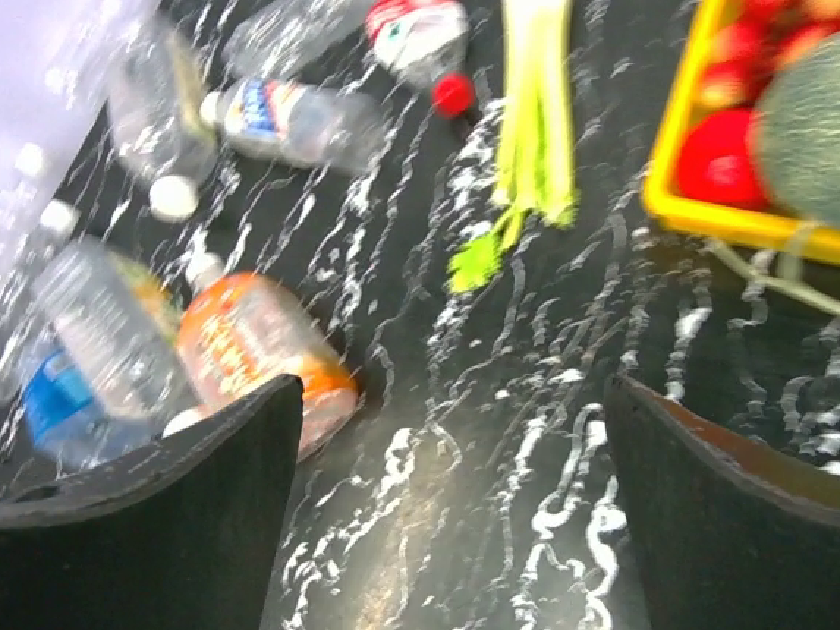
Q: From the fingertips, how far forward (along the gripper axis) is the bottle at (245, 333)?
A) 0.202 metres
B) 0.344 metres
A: A
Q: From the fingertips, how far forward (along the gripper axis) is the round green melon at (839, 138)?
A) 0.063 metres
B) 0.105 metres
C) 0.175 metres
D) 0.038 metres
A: C
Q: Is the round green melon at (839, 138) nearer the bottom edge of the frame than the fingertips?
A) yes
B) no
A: B
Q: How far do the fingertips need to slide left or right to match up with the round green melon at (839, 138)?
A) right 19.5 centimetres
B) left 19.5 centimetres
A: A
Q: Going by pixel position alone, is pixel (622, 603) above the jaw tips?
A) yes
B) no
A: B
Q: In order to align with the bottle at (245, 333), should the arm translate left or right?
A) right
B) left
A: B
